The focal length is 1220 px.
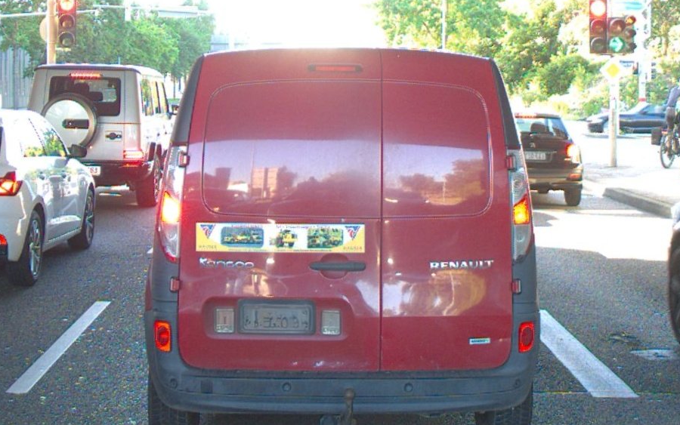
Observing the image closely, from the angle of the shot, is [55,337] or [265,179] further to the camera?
[55,337]

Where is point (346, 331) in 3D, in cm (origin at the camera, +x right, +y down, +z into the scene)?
(3, 47, 511)

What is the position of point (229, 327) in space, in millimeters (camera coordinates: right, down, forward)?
(-453, 449, 5067)

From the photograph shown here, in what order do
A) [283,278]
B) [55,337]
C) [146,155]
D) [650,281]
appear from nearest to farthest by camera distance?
[283,278], [55,337], [650,281], [146,155]

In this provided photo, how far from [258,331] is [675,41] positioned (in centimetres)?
7183

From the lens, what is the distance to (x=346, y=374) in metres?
5.07

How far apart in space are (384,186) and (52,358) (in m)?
3.16

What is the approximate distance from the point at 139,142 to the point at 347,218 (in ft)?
40.5

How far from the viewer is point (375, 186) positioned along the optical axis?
5.06m

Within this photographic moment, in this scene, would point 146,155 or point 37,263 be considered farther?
point 146,155

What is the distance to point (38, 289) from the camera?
10040mm

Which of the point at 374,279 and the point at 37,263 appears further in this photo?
the point at 37,263

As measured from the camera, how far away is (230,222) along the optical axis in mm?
5133

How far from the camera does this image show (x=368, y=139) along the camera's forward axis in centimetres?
510

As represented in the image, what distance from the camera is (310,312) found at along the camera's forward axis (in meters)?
5.13

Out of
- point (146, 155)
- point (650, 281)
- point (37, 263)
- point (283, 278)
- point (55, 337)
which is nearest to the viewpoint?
point (283, 278)

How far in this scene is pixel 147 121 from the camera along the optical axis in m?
17.3

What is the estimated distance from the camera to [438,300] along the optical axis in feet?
16.8

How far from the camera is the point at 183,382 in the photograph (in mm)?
5087

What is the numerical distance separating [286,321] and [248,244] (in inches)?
13.3

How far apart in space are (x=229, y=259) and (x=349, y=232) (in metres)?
0.51

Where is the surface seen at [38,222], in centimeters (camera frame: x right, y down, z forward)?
(-249, 8, 1010)

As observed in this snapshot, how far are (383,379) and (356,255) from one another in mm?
497
